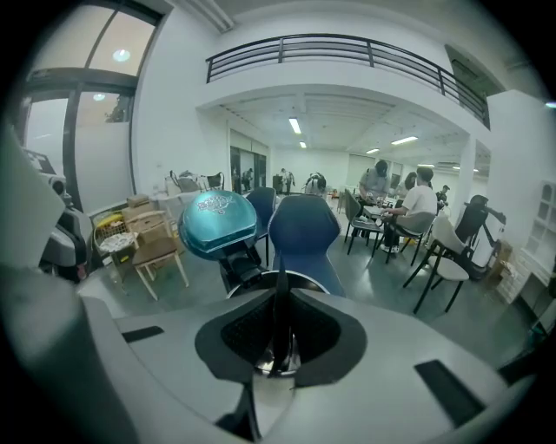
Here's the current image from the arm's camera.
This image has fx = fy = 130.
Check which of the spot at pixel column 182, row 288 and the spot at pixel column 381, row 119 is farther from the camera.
the spot at pixel column 381, row 119
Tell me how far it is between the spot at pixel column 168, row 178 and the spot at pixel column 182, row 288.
1.59 m
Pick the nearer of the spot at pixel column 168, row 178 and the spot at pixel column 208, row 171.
the spot at pixel column 168, row 178
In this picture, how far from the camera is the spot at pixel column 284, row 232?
0.93 m
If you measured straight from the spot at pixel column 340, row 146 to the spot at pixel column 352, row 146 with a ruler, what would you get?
0.56 m
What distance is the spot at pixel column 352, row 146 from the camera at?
4.73 m
